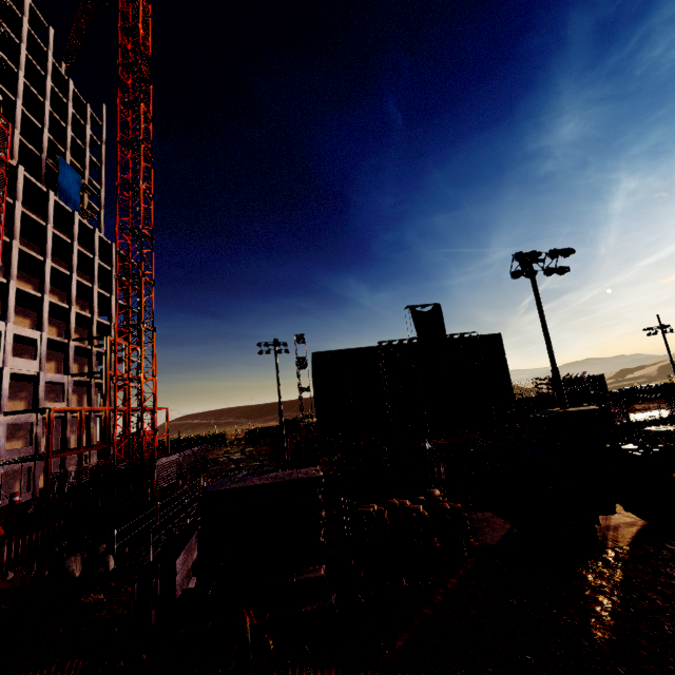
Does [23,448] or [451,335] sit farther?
[451,335]

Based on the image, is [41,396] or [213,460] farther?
[213,460]

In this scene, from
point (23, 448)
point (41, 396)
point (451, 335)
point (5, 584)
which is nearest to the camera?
point (5, 584)

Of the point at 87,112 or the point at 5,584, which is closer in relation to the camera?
the point at 5,584

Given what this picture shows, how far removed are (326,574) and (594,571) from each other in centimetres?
765

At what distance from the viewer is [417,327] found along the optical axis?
40.2 meters

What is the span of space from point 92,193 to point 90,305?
1936 centimetres

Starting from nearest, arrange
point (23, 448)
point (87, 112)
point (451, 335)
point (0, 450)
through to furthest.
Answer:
point (0, 450) → point (23, 448) → point (451, 335) → point (87, 112)

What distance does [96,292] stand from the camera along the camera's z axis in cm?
4347

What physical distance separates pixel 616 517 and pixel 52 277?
53011 millimetres

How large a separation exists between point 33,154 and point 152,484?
144ft

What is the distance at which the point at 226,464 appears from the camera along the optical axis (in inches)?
1566

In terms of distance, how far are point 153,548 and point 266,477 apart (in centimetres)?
737

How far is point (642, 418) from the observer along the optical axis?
121 ft

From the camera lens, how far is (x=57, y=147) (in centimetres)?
4559

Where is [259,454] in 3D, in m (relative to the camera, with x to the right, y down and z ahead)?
(-10.15, 15.26, 44.19)

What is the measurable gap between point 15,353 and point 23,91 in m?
33.2

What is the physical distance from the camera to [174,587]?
949 centimetres

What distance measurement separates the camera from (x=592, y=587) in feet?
28.5

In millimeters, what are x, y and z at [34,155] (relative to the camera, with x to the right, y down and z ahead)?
(-37397, -22438, 41625)

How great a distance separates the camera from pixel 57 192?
41406 millimetres

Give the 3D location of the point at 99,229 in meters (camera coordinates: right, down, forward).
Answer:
(-37.33, -16.97, 52.97)

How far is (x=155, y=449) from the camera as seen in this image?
31.9m
